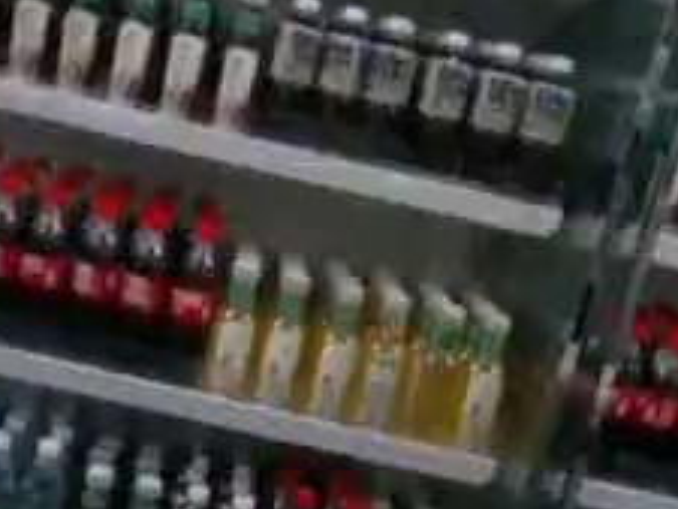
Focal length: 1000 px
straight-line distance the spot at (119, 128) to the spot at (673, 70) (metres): 0.7
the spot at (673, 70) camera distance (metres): 1.3
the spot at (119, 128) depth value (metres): 1.3
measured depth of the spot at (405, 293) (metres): 1.5
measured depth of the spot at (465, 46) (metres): 1.4
